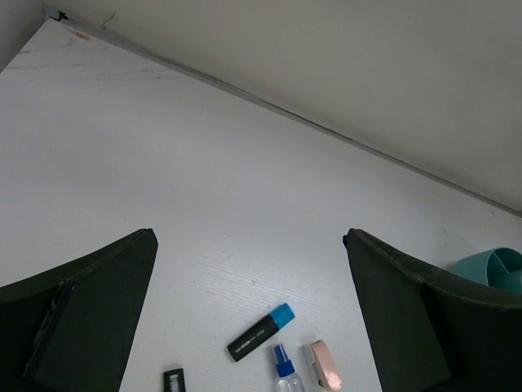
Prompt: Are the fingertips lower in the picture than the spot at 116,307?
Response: no

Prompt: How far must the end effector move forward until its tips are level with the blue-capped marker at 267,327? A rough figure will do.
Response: about 0.06 meters

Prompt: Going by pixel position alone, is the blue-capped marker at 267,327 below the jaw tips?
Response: yes

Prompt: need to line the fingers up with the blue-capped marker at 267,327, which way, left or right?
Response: right

